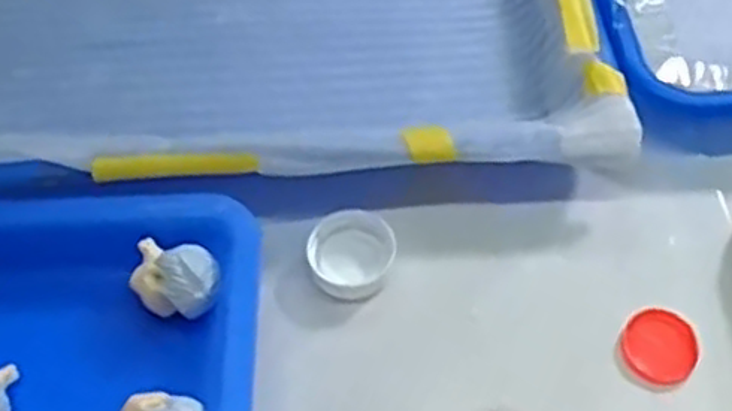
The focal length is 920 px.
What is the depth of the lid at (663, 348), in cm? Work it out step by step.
Edge pixels: (616, 348), (699, 349)
Physical span ≈ 2.8 cm
Span in pixels = √((699 - 616)² + (349 - 348)²) = 83 px
Depth = focal length × physical span / span in pixels = 920 × 2.8 / 83 = 31.0 cm
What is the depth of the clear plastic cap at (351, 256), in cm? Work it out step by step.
Edge pixels: (351, 210), (351, 303)
Physical span ≈ 3.3 cm
Span in pixels = 303 - 210 = 93 px
Depth = focal length × physical span / span in pixels = 920 × 3.3 / 93 = 32.6 cm
